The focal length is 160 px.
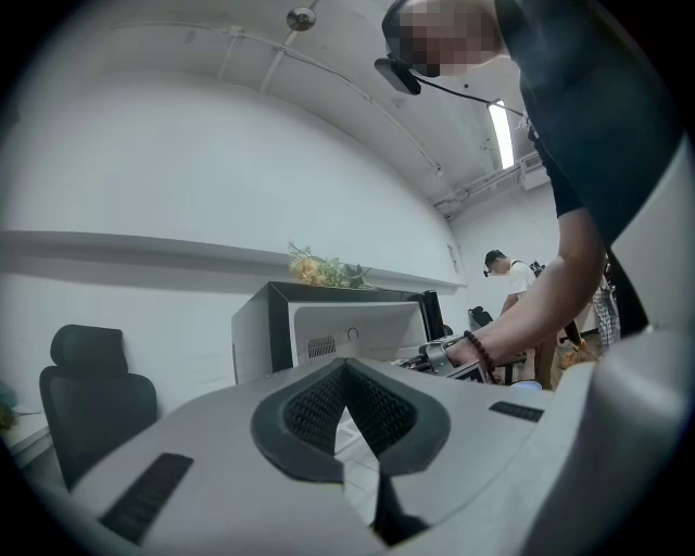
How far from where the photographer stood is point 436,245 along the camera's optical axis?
6.906ft

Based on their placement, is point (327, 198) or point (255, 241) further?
point (327, 198)

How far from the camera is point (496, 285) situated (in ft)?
7.986

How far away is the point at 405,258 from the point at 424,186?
1.771 meters

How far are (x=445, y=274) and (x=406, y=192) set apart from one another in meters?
1.241

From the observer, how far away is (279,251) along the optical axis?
0.702m

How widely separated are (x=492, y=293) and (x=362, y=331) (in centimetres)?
331.3

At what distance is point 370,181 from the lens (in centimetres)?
144.1

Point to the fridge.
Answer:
(325, 325)

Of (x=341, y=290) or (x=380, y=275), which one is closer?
(x=341, y=290)

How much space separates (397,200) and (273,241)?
154.7 cm

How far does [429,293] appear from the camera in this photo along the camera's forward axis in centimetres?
43.1

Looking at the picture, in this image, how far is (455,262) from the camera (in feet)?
8.508

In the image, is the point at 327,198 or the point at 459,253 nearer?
the point at 327,198

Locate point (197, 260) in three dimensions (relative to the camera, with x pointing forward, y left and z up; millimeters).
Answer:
(551, 636, 77)

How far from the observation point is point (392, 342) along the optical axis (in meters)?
0.467

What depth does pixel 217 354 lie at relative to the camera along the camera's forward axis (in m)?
0.510

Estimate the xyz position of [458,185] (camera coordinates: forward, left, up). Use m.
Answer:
(2.395, -2.027, 1.689)
